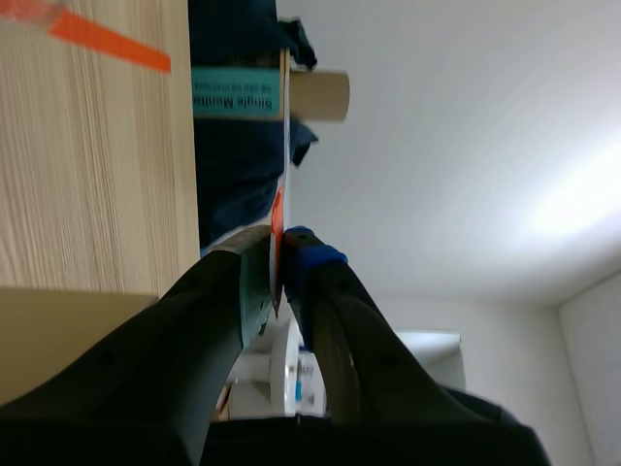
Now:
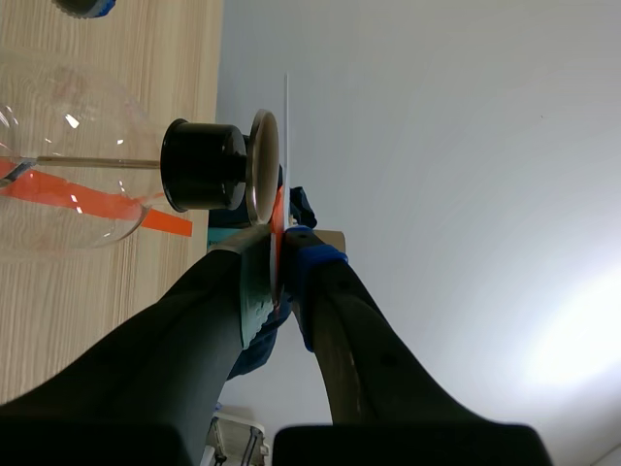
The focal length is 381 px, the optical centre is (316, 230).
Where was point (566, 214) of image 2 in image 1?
[600, 57]
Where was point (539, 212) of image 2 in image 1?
[569, 55]
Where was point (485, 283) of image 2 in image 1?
[495, 139]
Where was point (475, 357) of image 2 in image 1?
[474, 214]
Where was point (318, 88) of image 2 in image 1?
out of view
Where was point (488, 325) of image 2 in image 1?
[491, 182]
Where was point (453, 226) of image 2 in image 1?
[469, 73]
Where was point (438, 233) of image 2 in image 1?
[451, 81]
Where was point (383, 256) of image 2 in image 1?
[389, 109]
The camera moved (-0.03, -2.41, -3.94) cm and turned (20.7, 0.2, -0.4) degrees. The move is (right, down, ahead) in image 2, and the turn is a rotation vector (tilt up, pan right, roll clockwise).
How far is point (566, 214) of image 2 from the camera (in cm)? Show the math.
Same point in image 1: (600, 57)
Lens distortion: small
Without the rotation = (600, 57) rotated by (-20.7, -0.2, 0.4) degrees = (574, 207)
Parallax in x = 574 − 566 = 8 px, too small to triangulate
Depth by eye ≈ 114.0 cm
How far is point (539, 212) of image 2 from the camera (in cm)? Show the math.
Same point in image 1: (569, 55)
Lens distortion: small
Without the rotation = (569, 55) rotated by (-20.7, -0.2, 0.4) degrees = (546, 205)
Parallax in x = 546 − 539 = 7 px, too small to triangulate
Depth by eye ≈ 114.2 cm
